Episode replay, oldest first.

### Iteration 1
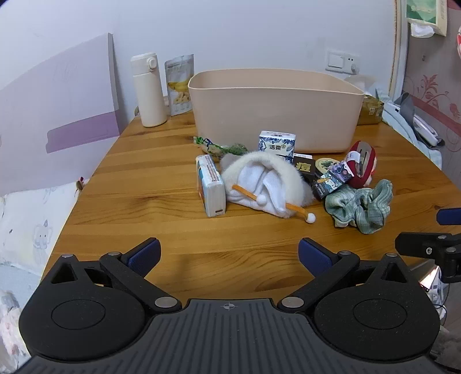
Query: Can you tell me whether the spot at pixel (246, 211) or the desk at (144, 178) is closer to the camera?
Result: Of the desk at (144, 178) and the spot at pixel (246, 211), the one nearer the lens is the spot at pixel (246, 211).
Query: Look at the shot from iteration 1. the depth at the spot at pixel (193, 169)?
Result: The range from the camera to the spot at pixel (193, 169) is 0.338 meters.

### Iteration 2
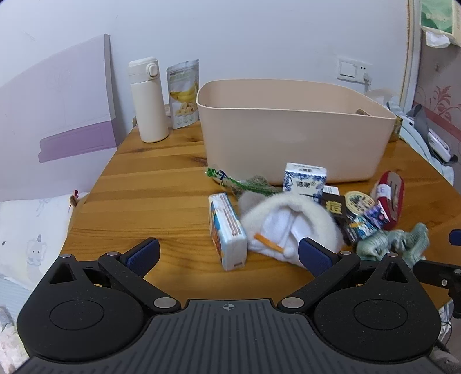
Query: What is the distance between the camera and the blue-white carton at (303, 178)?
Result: The blue-white carton at (303, 178) is at a depth of 0.228 meters.
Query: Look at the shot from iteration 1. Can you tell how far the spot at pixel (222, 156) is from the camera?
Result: Relative to the camera, the spot at pixel (222, 156) sits at a depth of 0.290 meters.

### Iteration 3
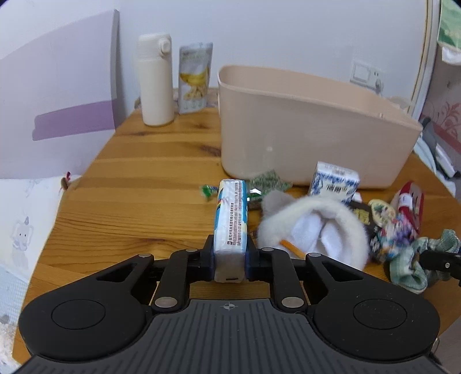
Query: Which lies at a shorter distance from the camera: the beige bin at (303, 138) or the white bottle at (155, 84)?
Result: For the beige bin at (303, 138) versus the white bottle at (155, 84), closer to the camera is the beige bin.
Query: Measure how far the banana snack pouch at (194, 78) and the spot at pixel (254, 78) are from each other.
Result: As the crow flies, the banana snack pouch at (194, 78) to the spot at pixel (254, 78) is 0.141 meters.

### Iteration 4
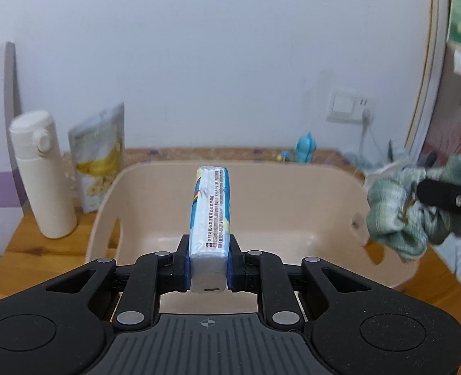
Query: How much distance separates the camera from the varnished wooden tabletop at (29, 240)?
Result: The picture puts the varnished wooden tabletop at (29, 240) at a depth of 0.314 meters.
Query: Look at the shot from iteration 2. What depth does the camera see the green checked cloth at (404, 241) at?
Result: The distance from the camera to the green checked cloth at (404, 241) is 0.178 meters.
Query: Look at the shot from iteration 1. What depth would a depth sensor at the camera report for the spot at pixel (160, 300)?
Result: The range from the camera to the spot at pixel (160, 300) is 0.061 meters.
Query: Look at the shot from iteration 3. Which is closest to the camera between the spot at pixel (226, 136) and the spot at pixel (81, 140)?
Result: When the spot at pixel (226, 136) and the spot at pixel (81, 140) are compared by distance to the camera, the closer is the spot at pixel (226, 136).
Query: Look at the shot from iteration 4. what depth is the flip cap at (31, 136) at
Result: The scene depth at the flip cap at (31, 136) is 0.243 meters.
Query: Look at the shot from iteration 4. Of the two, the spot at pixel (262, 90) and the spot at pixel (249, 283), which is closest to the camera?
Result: Between the spot at pixel (249, 283) and the spot at pixel (262, 90), the nearer to the camera turns out to be the spot at pixel (249, 283).
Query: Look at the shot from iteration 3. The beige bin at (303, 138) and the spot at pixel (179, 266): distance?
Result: distance from the beige bin at (303, 138) to the spot at pixel (179, 266) is roughly 0.184 meters
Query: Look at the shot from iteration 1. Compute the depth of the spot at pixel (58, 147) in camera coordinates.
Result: The camera sees the spot at pixel (58, 147) at a depth of 0.654 meters.
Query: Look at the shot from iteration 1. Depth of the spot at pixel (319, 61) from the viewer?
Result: Along the camera's viewing axis, the spot at pixel (319, 61) is 0.681 meters out.
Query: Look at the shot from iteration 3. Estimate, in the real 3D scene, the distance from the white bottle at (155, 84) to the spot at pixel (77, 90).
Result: The Euclidean distance from the white bottle at (155, 84) to the spot at pixel (77, 90) measures 0.383 meters.
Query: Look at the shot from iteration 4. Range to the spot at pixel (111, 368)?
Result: The distance between the camera and the spot at pixel (111, 368) comes out to 0.041 meters.
